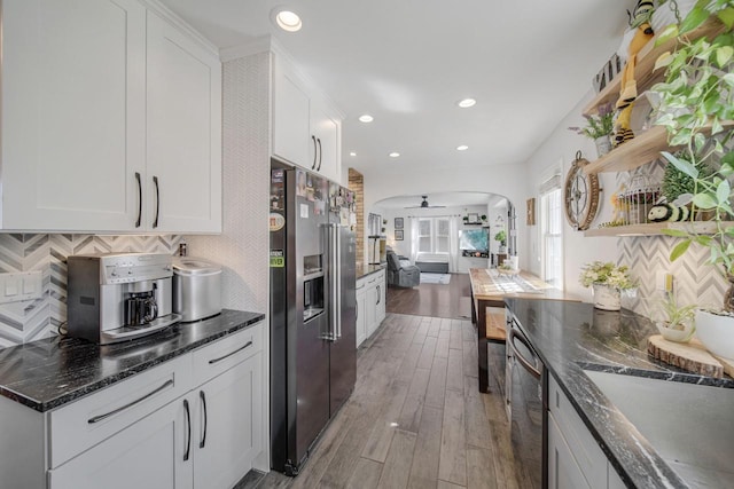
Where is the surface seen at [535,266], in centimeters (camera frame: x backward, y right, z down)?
(-374, 225, 29)

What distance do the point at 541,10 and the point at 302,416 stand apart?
8.27ft

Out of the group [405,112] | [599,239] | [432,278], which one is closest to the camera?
[599,239]

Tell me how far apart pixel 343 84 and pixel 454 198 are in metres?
6.31

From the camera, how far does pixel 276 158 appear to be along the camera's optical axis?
1.66m

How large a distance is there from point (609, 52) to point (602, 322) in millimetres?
1592

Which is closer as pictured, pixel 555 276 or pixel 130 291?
pixel 130 291

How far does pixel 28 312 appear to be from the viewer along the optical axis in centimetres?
120

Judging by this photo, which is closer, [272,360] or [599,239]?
[272,360]

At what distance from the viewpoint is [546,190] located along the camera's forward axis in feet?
10.4

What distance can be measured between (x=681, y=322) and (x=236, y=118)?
236 centimetres

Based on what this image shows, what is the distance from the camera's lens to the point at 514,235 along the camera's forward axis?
4.62m

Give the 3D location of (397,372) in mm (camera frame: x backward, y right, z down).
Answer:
(-2779, 303, 1281)

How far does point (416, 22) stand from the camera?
1.44 metres

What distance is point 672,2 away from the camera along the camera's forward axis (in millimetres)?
1033

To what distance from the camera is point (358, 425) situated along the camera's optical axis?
2012mm

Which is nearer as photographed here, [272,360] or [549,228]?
[272,360]

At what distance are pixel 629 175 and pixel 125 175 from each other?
106 inches

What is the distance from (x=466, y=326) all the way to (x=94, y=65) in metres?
4.47

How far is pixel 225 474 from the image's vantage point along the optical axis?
1375mm

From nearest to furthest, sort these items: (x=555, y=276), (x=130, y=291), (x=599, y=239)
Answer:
(x=130, y=291) → (x=599, y=239) → (x=555, y=276)

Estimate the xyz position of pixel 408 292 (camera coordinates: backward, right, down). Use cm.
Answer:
(-677, 102, 117)

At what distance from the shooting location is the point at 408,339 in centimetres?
368
